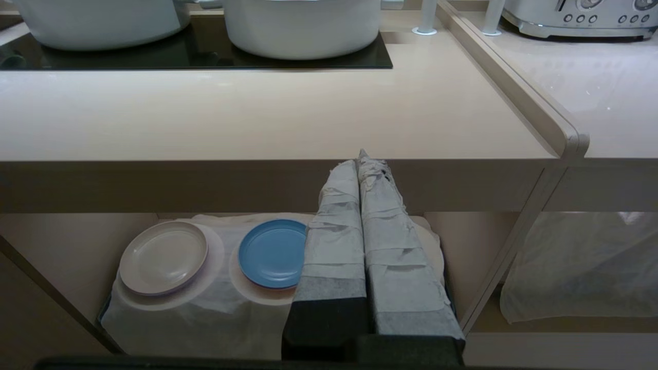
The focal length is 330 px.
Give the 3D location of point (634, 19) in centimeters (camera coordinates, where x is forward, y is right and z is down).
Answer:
(67.1, 62.2, -34.8)

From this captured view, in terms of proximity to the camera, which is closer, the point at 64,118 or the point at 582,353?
the point at 64,118

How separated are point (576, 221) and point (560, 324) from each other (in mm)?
277

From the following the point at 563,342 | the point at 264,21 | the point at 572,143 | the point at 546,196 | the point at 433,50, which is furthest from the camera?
the point at 563,342

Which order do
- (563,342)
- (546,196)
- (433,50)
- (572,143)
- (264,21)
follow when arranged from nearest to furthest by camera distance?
(572,143)
(546,196)
(264,21)
(433,50)
(563,342)

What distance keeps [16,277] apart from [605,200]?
91.8 centimetres

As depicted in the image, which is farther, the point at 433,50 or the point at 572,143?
the point at 433,50

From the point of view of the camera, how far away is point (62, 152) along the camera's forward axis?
404 mm

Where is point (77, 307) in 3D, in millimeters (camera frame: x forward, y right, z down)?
(666, -516, 240)

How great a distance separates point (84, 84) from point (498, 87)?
26.93 inches

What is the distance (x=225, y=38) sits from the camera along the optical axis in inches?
27.13

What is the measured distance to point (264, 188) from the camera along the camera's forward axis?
1.373 ft

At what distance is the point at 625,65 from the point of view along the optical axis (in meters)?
0.609

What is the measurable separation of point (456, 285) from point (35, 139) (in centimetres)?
76.5

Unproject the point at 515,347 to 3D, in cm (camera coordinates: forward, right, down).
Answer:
(76.9, 43.4, 37.3)

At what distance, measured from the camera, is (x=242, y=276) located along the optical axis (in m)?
0.734

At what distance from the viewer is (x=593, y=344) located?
756 mm

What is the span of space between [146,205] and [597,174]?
58.7cm

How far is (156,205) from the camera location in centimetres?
44.6

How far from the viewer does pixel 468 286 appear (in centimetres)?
65.8

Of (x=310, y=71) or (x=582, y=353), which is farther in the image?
(x=582, y=353)

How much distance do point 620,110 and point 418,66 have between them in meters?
0.308

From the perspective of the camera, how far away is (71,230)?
0.645 metres
